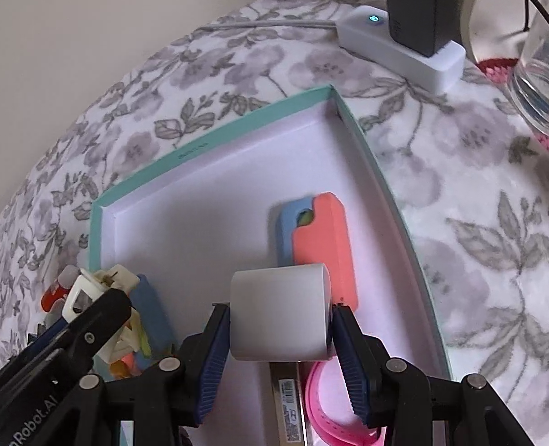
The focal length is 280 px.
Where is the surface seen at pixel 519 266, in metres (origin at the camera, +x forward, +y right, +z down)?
(0.121, 0.149, 0.024)

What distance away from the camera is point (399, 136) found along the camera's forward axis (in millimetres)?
177

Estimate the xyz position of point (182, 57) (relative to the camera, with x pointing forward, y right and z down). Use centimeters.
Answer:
(31.2, -12.3, -22.1)

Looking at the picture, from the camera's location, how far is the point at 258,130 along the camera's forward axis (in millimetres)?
201

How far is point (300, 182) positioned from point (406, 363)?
0.138 metres

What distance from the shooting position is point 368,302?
0.481 feet

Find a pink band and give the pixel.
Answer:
(334, 427)

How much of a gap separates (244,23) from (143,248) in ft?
0.966

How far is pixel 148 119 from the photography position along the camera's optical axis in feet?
0.929

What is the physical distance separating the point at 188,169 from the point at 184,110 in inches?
3.51

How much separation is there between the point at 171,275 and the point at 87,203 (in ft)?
0.579

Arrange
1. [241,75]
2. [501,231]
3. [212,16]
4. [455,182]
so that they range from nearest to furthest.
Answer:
[501,231] → [455,182] → [241,75] → [212,16]

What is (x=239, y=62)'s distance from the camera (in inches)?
10.34

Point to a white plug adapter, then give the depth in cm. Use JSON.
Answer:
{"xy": [280, 313], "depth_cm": 10.9}

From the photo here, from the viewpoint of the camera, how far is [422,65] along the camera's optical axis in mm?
165

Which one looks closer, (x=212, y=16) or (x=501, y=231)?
(x=501, y=231)

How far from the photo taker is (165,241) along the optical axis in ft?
0.690

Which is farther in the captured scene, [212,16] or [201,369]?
[212,16]

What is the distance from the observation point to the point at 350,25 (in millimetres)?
197
